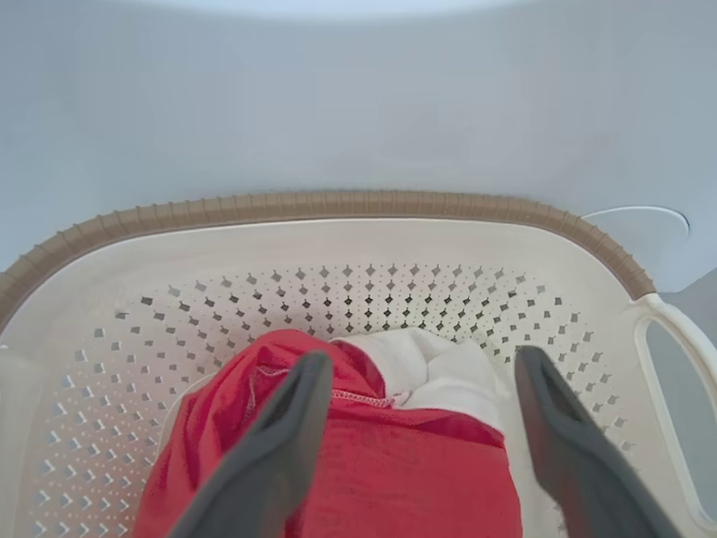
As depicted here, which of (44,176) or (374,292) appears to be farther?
(374,292)

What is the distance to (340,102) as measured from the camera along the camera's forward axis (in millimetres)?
190

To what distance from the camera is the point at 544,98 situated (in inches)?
7.25

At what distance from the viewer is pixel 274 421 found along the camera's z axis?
8.4 cm

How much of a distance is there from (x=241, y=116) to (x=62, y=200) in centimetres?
10.4

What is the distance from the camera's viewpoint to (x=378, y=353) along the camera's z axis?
306 millimetres

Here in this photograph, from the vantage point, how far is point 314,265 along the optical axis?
26.0 cm

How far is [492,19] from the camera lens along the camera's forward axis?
159 mm

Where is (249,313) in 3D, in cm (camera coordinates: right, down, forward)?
(-6.2, 2.7, 28.5)

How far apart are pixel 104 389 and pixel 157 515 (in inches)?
2.75

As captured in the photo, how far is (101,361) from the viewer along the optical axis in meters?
0.252

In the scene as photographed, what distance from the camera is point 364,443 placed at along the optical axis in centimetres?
23.9

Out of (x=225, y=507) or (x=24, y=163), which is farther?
(x=24, y=163)

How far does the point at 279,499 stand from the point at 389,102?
0.155 meters

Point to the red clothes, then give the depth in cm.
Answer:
(401, 510), 20.6 cm

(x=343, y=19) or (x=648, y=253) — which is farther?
(x=648, y=253)

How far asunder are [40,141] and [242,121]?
0.082m

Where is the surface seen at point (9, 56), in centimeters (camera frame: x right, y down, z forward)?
(-11.4, -7.0, 17.6)
